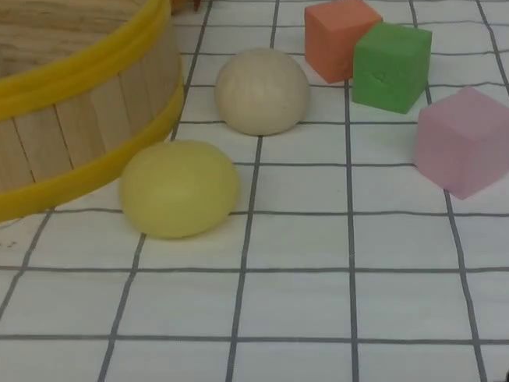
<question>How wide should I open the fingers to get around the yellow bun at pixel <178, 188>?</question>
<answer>approx. 54mm</answer>
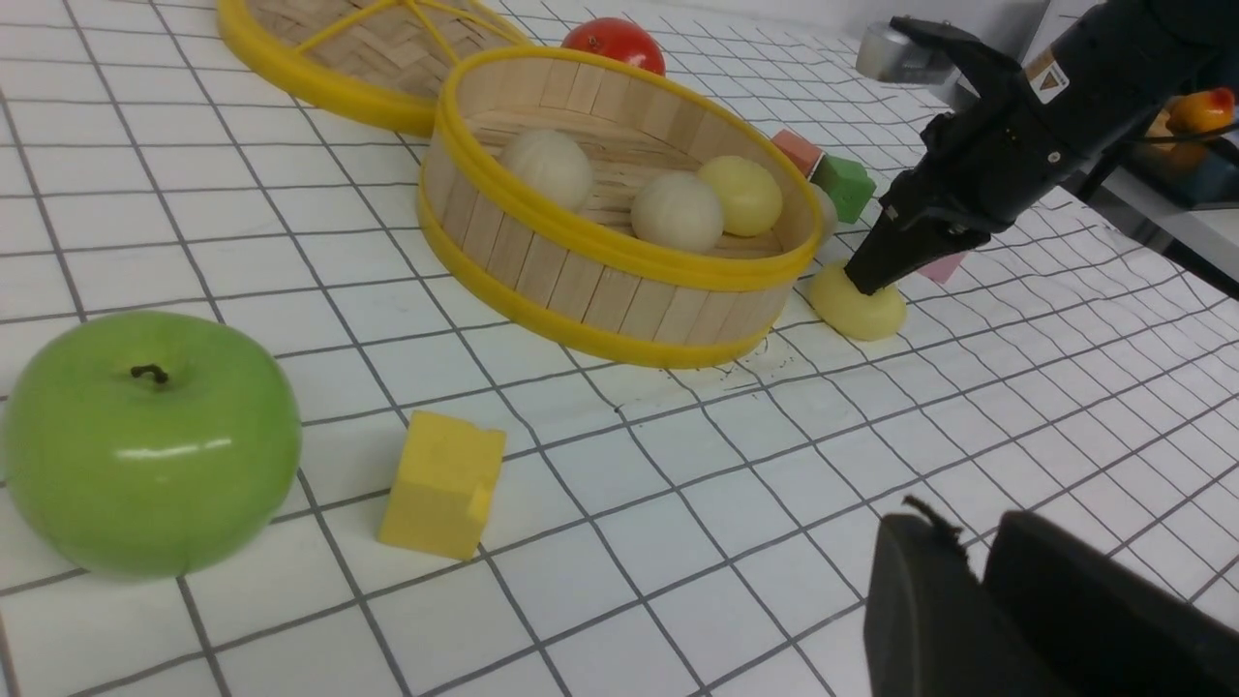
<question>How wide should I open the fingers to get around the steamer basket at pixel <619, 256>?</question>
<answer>approx. 198mm</answer>
